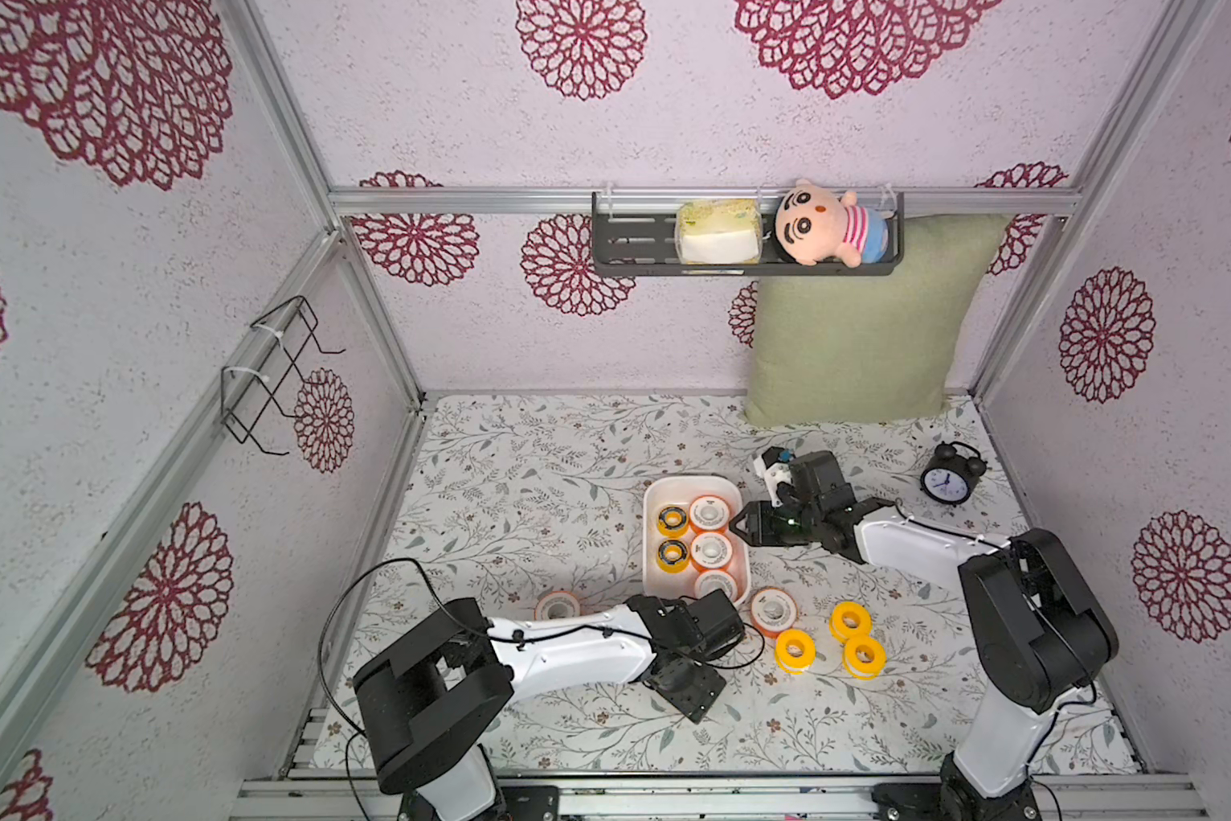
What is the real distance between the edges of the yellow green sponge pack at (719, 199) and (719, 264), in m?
0.102
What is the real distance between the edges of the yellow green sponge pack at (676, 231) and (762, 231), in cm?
13.3
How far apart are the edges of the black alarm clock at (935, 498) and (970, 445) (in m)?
0.110
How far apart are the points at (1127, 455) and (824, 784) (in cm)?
65.7
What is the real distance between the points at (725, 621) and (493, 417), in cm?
72.0
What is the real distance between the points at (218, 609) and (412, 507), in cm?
35.2
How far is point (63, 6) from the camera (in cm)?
54.8
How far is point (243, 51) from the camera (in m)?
0.764
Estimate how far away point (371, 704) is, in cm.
46.2
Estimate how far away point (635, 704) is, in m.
0.848
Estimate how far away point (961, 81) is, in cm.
84.6
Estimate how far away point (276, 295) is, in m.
0.847
